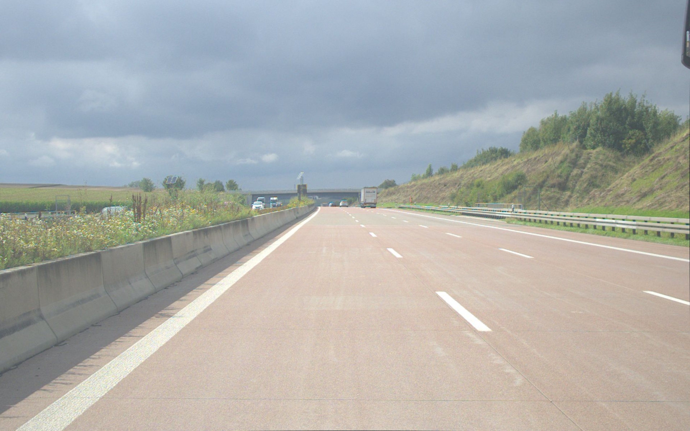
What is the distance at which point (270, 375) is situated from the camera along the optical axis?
10535mm

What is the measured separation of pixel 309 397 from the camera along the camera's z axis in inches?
372

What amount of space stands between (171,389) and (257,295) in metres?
9.21

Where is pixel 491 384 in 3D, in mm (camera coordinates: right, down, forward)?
(1237, 1437, 10238)

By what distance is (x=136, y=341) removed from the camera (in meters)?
13.1

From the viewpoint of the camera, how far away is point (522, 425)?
27.8ft

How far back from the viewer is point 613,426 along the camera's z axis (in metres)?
8.44

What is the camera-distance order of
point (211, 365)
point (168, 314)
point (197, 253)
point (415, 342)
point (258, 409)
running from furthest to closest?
point (197, 253), point (168, 314), point (415, 342), point (211, 365), point (258, 409)

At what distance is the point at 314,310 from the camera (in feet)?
54.9

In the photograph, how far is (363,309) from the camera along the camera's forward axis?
17058 millimetres

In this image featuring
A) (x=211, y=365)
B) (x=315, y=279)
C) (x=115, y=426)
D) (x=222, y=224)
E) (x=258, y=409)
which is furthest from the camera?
(x=222, y=224)

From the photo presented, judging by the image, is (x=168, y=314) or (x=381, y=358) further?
(x=168, y=314)

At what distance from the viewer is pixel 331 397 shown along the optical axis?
955cm

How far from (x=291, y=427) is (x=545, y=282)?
15.2m

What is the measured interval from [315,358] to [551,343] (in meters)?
2.88

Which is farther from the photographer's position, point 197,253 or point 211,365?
point 197,253

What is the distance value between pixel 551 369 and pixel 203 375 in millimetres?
3159

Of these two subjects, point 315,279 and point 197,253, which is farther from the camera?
point 197,253

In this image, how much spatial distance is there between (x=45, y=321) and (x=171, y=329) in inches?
84.4

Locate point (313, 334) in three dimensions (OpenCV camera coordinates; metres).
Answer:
(-0.33, 1.38, 13.83)

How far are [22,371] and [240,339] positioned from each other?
10.0ft

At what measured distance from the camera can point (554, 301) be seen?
741 inches

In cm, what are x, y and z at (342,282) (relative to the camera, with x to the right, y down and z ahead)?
(0, 128, 2228)
